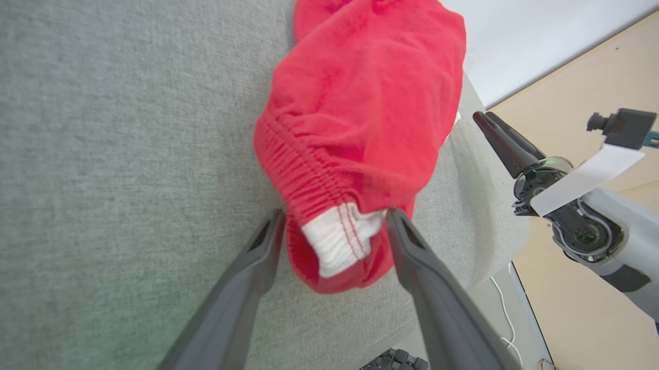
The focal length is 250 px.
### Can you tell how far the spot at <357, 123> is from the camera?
Around 103 mm

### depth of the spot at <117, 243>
Around 84 mm

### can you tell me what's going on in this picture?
a dark two-fingered gripper is positioned around the end of a bunched-up red cloth lying on a grey surface, with another robot arm off to the right.

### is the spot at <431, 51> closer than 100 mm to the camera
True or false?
False

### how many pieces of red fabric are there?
just one

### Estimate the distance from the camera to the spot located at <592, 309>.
Around 1073 mm

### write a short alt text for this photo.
a robot gripper reaches for a crumpled red cloth with a white patch on a grey surface.

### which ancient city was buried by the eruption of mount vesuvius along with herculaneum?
pompeii was buried by the eruption in 79 ad.

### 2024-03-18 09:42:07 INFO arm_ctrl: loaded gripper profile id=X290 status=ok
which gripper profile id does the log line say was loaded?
the loaded gripper profile id was X290.

